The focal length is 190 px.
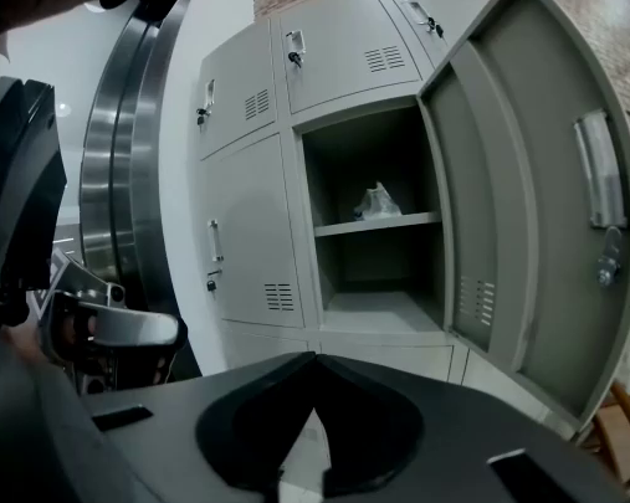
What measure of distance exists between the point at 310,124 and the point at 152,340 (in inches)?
16.37

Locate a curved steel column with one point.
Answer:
(124, 132)

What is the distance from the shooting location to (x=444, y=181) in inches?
10.09

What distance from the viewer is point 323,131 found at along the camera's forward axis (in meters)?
0.366

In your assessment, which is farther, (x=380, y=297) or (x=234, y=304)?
(x=380, y=297)

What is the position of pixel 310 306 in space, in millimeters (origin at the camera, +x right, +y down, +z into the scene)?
(-11, 112, 374)

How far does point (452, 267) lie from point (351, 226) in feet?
0.663

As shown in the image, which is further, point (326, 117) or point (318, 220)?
point (318, 220)

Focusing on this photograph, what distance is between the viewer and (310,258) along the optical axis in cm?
36.7

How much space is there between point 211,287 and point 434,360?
52.6cm

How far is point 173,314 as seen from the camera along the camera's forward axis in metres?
0.391

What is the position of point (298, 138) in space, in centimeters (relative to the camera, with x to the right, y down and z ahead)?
(-3.4, -23.5, 35.8)

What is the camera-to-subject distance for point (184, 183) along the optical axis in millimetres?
475

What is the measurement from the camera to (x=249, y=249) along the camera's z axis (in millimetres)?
417

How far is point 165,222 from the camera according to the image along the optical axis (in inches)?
16.47

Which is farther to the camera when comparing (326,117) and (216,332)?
(216,332)

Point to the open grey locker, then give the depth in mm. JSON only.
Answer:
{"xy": [378, 307], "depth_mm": 446}

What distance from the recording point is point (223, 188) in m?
0.432

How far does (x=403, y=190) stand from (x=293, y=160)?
1.454 ft
